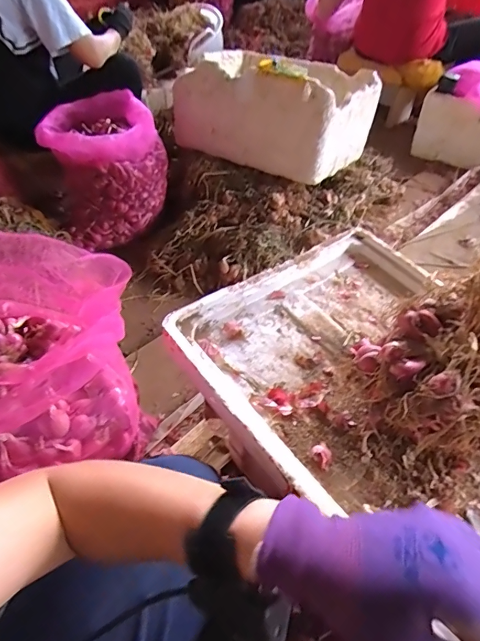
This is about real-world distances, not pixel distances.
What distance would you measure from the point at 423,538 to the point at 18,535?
9.86 inches

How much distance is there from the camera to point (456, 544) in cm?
22.8

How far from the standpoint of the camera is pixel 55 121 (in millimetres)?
1170

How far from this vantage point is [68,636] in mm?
341

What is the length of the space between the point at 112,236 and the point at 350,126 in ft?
2.69

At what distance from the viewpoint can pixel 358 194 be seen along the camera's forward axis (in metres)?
1.41

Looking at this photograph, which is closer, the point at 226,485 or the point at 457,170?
the point at 226,485

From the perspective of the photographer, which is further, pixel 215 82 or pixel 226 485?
pixel 215 82

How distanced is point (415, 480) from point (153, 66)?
1669mm

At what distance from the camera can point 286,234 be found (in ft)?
4.13

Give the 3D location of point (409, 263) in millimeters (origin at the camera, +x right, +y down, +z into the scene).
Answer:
(281, -95, 688)

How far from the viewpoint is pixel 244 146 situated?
1.34m

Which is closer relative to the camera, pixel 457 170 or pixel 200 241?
pixel 200 241

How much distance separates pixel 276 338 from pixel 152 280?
719 mm

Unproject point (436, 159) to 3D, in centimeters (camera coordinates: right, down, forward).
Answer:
(83.9, -68.5, 177.3)

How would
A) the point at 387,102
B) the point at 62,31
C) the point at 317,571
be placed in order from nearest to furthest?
the point at 317,571 < the point at 62,31 < the point at 387,102

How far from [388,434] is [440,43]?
1995mm

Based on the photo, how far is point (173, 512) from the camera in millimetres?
276

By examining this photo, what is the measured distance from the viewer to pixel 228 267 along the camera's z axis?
1181 millimetres

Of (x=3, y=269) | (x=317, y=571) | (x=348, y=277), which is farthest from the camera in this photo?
(x=348, y=277)

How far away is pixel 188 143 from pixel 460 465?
1338 millimetres

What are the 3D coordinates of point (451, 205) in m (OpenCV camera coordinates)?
(0.776, -0.421, 1.522)

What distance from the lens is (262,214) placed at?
127.7cm
